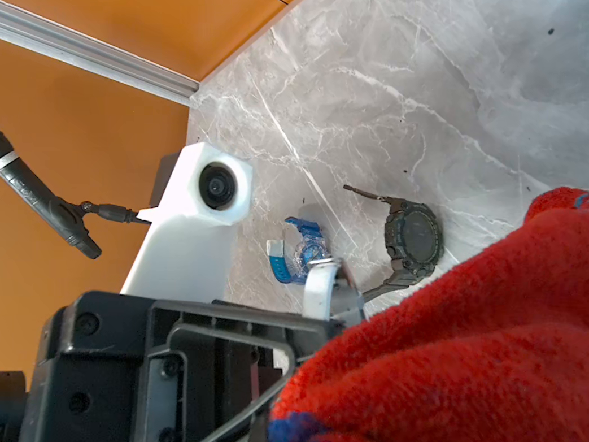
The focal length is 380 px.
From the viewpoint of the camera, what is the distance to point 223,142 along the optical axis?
66.0cm

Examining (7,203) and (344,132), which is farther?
(7,203)

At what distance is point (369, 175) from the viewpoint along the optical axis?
0.378 metres

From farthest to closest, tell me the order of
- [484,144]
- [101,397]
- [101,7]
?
1. [101,7]
2. [484,144]
3. [101,397]

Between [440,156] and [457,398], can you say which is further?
[440,156]

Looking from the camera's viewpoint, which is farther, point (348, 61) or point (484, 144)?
point (348, 61)

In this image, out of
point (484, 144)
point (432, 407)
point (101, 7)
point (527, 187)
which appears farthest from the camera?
point (101, 7)

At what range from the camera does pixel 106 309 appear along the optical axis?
138mm

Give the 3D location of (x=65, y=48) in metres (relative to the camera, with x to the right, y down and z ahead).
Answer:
(-0.407, -0.288, 0.710)

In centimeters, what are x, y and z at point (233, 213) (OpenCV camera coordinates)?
(-2.9, -0.3, 18.5)

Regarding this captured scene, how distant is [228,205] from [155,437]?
3.75 inches

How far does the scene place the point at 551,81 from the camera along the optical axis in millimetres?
254

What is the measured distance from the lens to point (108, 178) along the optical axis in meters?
0.746

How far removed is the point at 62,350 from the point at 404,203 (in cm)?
23.2

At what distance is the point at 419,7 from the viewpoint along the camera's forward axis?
358 millimetres

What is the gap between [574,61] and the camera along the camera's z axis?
0.244m

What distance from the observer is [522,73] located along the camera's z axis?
270 mm

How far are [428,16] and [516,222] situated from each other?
0.200 m

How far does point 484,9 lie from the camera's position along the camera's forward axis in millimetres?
302

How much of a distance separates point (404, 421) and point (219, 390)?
0.275 feet

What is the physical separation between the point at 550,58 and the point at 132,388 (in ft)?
1.014

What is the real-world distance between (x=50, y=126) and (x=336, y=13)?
0.542 meters

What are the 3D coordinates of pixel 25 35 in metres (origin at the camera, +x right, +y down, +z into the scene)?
(-0.453, -0.293, 0.675)
